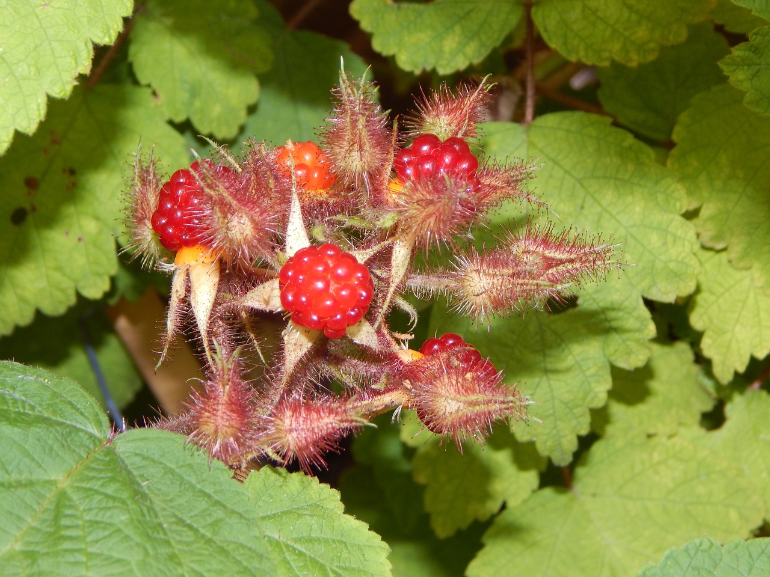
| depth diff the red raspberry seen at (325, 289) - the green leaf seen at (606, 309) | -44 mm |
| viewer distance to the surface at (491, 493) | 176 mm |
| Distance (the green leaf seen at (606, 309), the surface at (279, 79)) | 72 mm |
